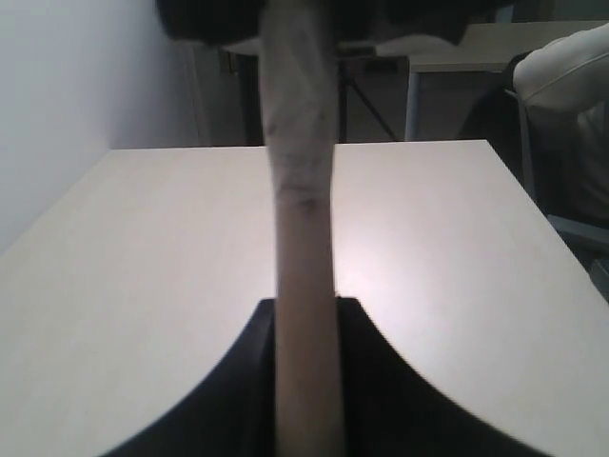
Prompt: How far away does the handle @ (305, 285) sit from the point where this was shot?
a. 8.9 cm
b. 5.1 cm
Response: a.

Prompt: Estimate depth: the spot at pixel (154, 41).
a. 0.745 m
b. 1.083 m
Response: b.

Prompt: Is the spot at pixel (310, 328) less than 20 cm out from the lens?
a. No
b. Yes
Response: b.

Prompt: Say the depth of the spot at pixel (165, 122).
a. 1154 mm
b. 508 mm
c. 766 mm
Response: a.

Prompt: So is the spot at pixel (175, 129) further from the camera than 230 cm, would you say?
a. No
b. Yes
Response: a.

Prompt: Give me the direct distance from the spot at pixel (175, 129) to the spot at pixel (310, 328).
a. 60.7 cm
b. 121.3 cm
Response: b.

